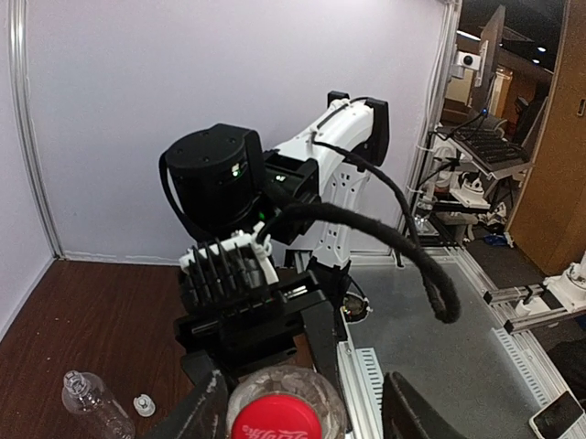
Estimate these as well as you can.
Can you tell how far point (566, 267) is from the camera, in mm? 1909 millimeters
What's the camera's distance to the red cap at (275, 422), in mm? 81 millimeters
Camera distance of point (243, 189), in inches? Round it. 8 inches
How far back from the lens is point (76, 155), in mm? 630 millimeters
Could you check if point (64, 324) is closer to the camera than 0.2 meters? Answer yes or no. no
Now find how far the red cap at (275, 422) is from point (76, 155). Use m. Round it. 0.83 meters
